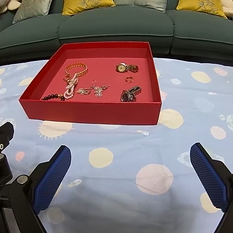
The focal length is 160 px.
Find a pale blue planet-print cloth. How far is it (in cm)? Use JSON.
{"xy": [219, 113], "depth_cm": 27.1}
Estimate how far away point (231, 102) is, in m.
0.293
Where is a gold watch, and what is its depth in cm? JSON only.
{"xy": [126, 67], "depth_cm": 37.2}
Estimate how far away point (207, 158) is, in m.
0.081
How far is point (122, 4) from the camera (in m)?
1.102
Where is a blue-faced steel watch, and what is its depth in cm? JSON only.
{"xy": [130, 95], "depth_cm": 29.1}
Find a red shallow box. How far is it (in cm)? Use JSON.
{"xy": [90, 112], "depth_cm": 23.7}
